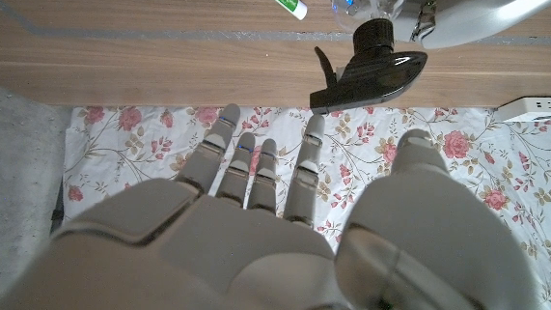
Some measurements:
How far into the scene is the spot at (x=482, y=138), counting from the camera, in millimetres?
about 636 mm
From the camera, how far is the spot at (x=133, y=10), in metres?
about 0.316 m
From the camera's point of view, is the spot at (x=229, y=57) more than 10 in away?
yes
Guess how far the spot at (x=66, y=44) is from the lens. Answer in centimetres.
about 37.8 cm
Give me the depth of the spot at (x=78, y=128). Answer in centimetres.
about 58.8 cm
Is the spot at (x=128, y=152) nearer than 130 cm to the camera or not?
yes
